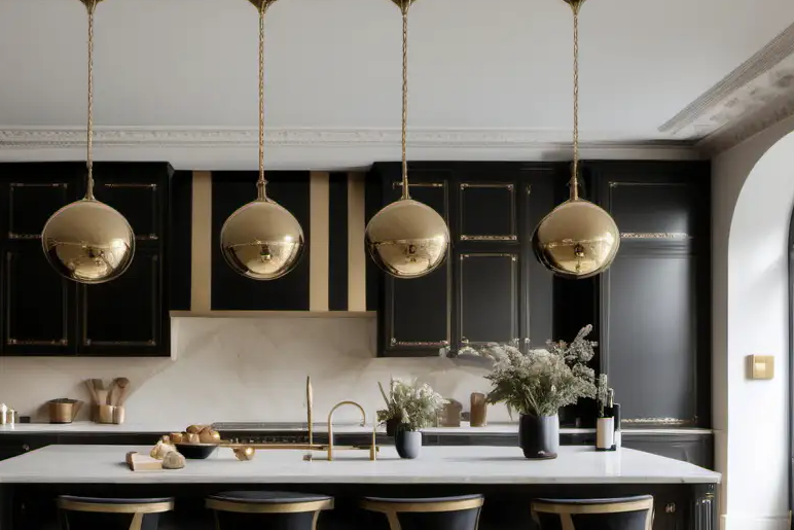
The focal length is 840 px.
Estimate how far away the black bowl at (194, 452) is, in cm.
353.7
